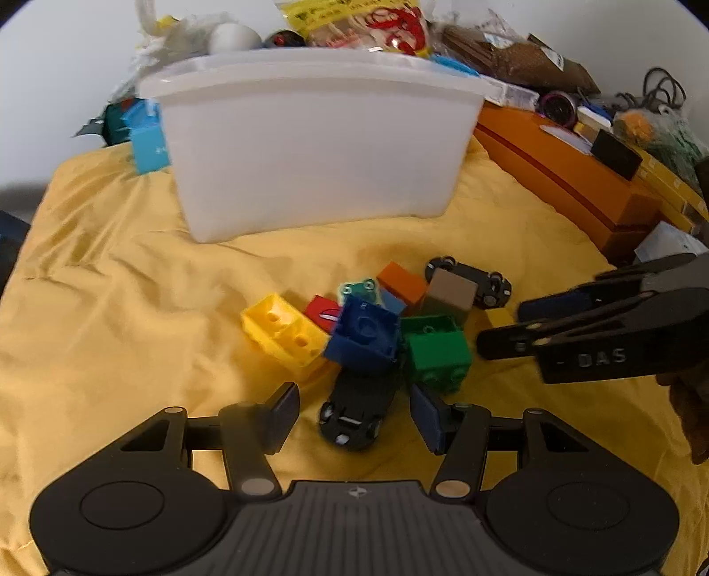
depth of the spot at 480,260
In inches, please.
11 in
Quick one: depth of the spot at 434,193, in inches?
11 in
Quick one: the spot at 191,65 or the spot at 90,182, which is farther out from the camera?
the spot at 90,182
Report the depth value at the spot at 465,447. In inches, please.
3 in
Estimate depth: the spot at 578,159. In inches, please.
12 in
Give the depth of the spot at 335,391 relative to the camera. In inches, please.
7 in
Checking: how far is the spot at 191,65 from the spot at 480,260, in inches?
14 in
